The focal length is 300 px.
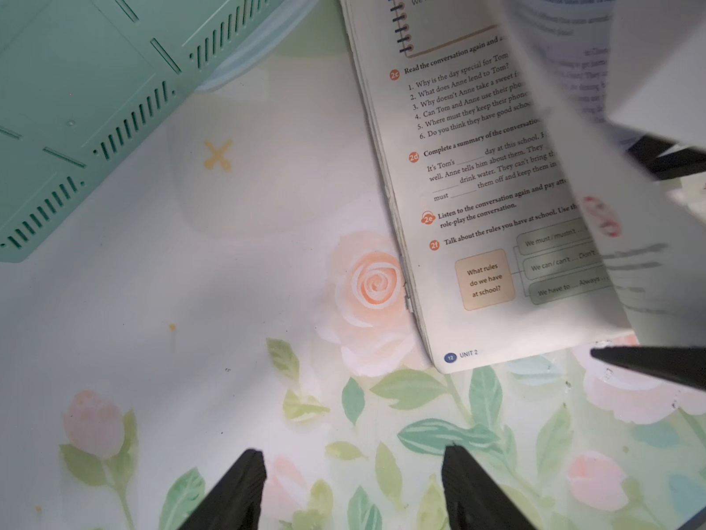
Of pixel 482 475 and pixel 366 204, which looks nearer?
pixel 482 475

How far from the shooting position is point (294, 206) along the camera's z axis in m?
0.20

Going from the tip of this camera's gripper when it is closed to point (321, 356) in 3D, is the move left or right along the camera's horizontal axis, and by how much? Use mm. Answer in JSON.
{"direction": "left", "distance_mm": 23}

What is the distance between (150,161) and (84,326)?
0.12 metres

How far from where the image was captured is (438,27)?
7.67 inches

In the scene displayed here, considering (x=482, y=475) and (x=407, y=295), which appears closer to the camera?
(x=482, y=475)

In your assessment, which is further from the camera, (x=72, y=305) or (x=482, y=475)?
(x=72, y=305)

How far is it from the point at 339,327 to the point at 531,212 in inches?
5.48

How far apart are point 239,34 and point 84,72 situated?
0.09 metres

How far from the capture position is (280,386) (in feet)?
0.65

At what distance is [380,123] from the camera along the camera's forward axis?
7.71 inches

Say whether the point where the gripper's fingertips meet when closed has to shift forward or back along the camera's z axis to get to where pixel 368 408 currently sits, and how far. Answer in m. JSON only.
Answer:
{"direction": "forward", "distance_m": 0.102}

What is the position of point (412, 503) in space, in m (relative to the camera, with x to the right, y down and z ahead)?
(0.040, 0.150, 0.194)

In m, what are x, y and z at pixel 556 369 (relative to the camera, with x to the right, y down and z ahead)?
(0.132, 0.064, 0.189)

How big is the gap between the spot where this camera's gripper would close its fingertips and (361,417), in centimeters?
11.0

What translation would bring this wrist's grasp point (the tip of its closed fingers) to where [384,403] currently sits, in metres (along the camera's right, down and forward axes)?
(0.020, 0.033, 0.101)

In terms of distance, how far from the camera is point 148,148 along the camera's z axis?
0.20 meters

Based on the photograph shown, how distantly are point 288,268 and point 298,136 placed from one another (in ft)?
0.27

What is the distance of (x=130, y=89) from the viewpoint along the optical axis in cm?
16.8

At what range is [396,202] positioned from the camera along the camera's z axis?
194mm

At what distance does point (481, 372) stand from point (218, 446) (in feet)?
0.60

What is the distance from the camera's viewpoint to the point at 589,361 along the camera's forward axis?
188 millimetres

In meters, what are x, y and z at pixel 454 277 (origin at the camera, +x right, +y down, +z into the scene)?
(0.066, 0.008, 0.191)

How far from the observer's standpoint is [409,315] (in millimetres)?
194

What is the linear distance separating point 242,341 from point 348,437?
0.09 meters
